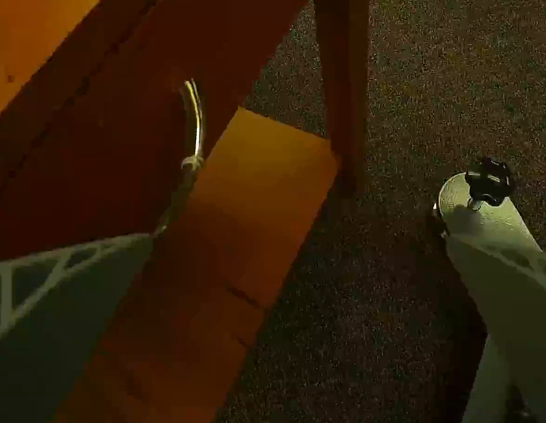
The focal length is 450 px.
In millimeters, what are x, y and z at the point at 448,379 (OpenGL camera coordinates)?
(236, -233, -624)

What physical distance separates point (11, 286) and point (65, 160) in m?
0.076

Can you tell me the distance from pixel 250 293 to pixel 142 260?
0.491m

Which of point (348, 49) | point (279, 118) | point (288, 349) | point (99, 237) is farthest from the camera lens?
point (279, 118)

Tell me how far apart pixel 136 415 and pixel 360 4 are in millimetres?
530

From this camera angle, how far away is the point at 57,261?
0.297ft

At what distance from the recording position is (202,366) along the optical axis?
574 millimetres

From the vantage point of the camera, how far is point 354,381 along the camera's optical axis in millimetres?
643

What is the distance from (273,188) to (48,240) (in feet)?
1.616

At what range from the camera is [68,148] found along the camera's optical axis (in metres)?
0.144

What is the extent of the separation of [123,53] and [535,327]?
139 millimetres

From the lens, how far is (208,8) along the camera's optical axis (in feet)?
0.574

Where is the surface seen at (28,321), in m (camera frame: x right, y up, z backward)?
(-0.040, -0.019, -0.075)

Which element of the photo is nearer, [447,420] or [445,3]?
[447,420]

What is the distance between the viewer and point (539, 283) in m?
0.078

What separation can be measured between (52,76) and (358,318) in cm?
60.9

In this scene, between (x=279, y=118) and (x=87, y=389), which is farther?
(x=279, y=118)

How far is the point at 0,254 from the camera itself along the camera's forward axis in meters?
0.137

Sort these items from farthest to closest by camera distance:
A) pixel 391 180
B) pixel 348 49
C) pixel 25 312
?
1. pixel 391 180
2. pixel 348 49
3. pixel 25 312

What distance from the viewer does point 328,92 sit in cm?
49.7

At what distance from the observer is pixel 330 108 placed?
52.7cm

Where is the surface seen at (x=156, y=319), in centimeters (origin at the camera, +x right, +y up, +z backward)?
(-14.8, -14.1, -60.3)

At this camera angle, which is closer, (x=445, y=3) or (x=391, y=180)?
(x=391, y=180)
